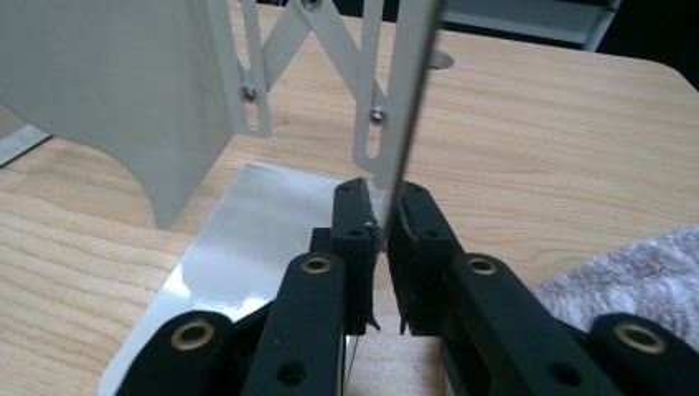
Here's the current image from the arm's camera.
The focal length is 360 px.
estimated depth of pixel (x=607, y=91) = 32 centimeters
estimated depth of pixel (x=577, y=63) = 36 centimeters
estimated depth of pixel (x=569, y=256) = 18 centimeters
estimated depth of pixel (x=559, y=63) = 36 centimeters
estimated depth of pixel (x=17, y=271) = 16 centimeters
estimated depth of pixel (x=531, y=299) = 6 centimeters
